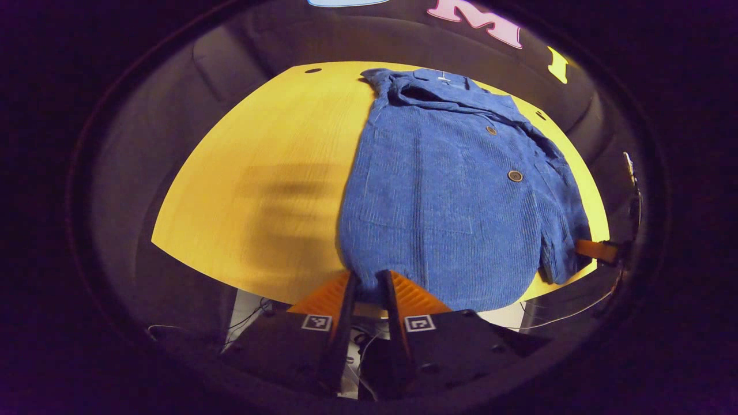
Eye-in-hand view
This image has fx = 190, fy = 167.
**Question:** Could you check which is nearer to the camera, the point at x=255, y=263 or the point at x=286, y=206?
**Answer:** The point at x=255, y=263

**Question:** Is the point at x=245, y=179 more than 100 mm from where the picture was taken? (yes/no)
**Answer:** Yes

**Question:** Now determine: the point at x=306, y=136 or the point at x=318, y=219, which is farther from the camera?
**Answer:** The point at x=306, y=136

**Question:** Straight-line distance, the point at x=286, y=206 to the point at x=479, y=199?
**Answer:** 194 mm

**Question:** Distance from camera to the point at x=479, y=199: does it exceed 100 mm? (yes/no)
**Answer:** Yes

